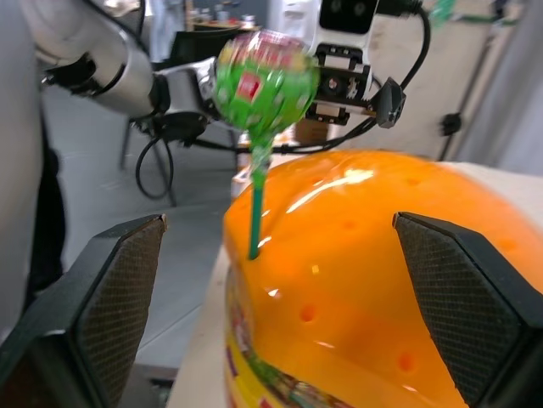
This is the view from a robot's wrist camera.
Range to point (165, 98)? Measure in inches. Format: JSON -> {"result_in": 14.0}
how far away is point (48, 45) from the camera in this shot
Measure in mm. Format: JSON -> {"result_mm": 248}
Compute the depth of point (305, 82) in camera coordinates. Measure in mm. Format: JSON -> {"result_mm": 133}
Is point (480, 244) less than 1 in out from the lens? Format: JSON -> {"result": false}
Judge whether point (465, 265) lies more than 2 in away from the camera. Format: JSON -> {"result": true}
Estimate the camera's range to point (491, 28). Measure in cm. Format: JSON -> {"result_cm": 90.5}
